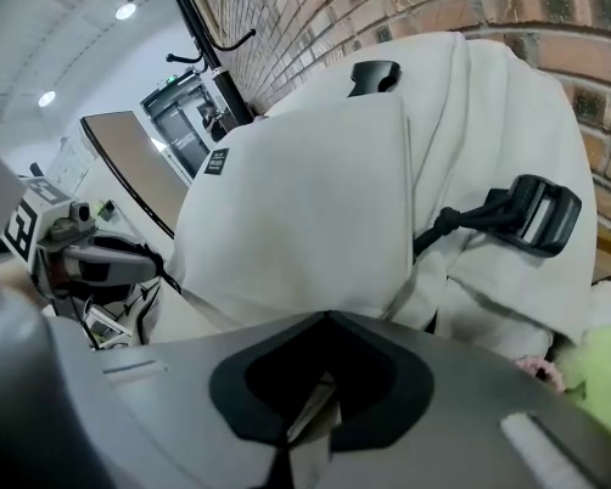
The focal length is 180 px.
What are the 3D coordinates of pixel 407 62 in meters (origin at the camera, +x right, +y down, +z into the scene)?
(0.056, -0.106, 0.067)

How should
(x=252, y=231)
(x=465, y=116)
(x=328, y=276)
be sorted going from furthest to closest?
1. (x=252, y=231)
2. (x=328, y=276)
3. (x=465, y=116)

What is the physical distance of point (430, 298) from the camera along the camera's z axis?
70 millimetres

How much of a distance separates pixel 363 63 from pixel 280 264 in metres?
0.144

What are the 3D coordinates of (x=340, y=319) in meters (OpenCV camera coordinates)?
(0.018, 0.041, 0.097)

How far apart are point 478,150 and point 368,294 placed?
9.3 cm

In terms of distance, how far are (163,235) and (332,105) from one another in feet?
6.942

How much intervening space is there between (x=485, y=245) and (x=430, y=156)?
46 millimetres

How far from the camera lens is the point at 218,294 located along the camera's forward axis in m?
0.155

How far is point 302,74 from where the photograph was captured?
574 millimetres

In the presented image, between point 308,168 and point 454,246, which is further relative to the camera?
point 308,168

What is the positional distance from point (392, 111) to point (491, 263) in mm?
81

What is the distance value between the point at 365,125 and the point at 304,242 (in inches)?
2.90

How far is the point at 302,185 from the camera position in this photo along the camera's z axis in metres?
0.099

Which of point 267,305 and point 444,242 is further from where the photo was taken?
point 267,305

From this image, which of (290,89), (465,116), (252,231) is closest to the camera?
(465,116)

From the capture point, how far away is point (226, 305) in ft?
0.500

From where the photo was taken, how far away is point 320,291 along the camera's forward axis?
11.2 centimetres

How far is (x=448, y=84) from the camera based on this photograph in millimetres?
54

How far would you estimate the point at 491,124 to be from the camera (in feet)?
0.166

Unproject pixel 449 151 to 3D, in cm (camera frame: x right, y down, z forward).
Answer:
(6.2, -4.0, 5.9)

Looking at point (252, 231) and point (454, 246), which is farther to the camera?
point (252, 231)

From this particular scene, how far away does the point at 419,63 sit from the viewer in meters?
0.062
